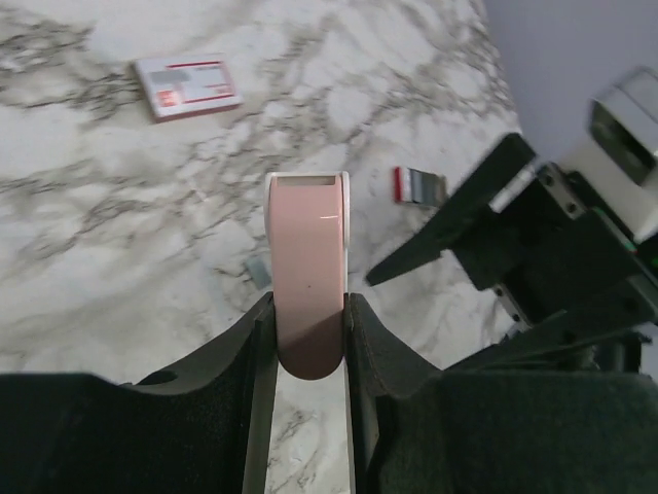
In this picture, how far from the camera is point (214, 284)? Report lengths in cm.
28.3 centimetres

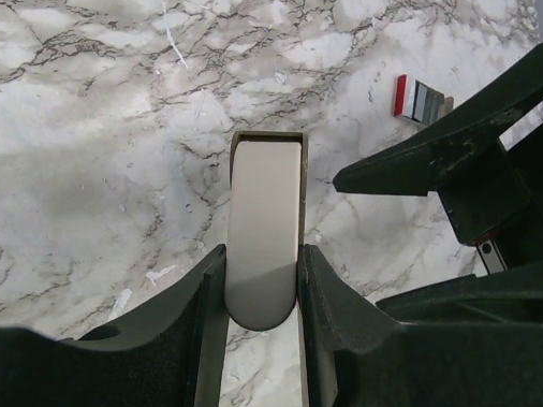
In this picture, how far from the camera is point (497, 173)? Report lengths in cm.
22.2 centimetres

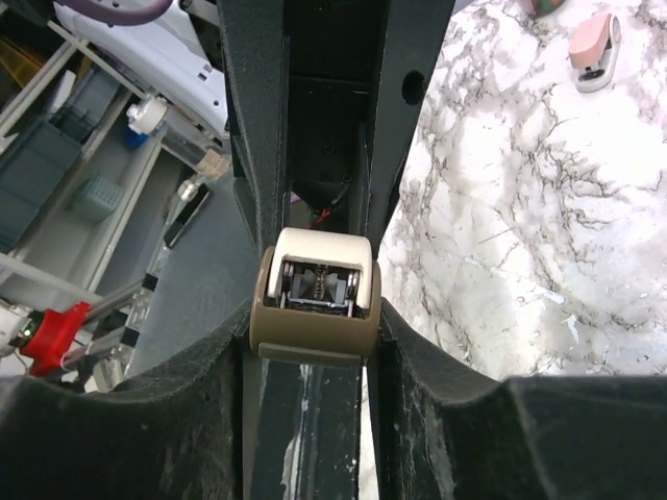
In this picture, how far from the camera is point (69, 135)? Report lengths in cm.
197.9 centimetres

